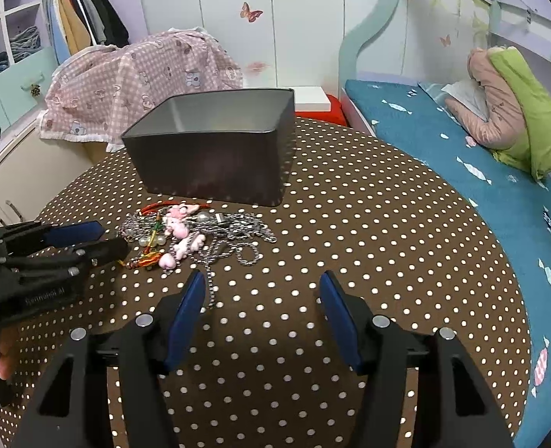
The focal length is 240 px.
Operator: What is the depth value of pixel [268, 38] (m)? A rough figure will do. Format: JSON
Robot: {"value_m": 1.04}
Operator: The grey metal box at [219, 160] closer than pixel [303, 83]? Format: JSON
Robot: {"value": true}
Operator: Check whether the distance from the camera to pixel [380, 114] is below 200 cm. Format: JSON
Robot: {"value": true}
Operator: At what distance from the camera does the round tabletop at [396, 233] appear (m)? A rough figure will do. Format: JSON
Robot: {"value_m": 0.17}
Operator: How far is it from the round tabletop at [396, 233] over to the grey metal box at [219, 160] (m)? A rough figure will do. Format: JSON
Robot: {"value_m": 0.15}
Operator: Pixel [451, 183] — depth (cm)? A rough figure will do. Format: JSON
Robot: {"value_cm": 60}
